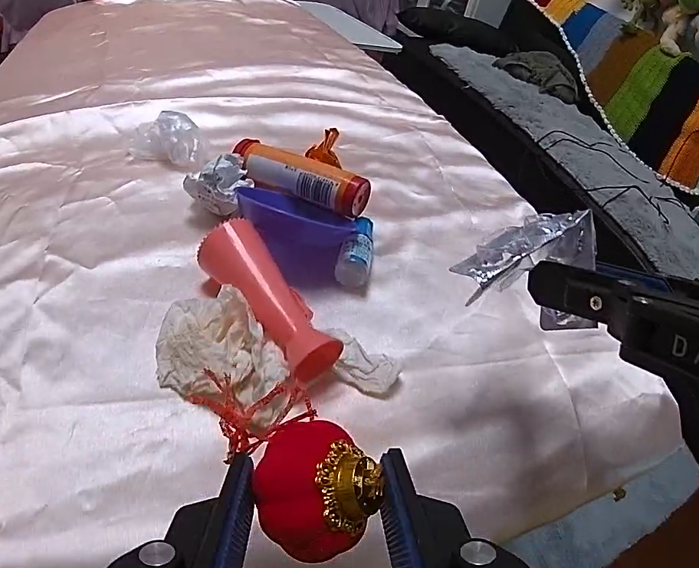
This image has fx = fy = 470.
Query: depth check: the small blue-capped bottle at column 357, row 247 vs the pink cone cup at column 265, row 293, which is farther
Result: the small blue-capped bottle
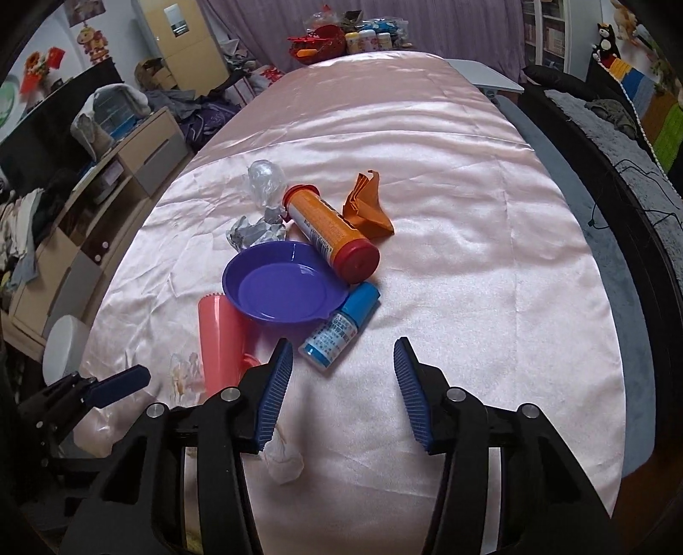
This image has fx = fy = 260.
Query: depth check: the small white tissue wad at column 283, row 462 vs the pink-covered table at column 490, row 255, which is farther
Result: the pink-covered table
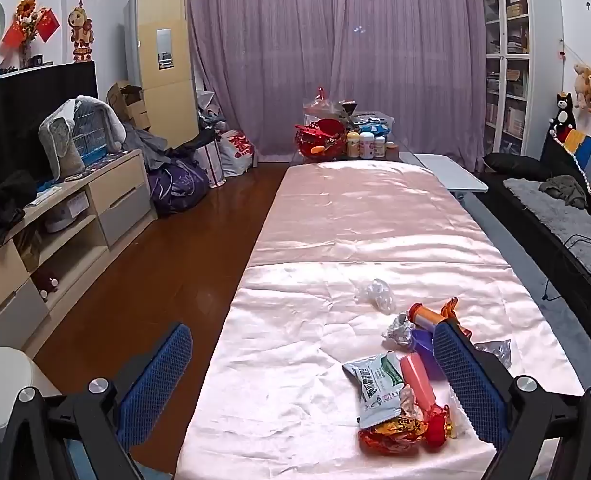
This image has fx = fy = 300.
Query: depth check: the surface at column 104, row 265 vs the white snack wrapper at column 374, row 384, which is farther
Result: the surface at column 104, row 265
